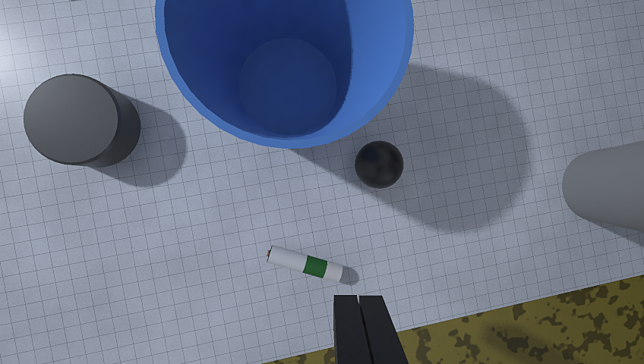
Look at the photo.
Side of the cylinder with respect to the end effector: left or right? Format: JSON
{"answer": "left"}
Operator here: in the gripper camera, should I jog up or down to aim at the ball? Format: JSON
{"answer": "up"}
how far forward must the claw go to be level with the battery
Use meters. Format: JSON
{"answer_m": 0.070}
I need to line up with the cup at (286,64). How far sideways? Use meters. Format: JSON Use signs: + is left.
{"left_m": 0.035}
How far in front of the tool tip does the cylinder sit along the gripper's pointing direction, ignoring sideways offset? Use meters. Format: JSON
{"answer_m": 0.051}
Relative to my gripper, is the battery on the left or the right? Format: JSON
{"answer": "left"}
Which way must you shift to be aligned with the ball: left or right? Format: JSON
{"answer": "right"}
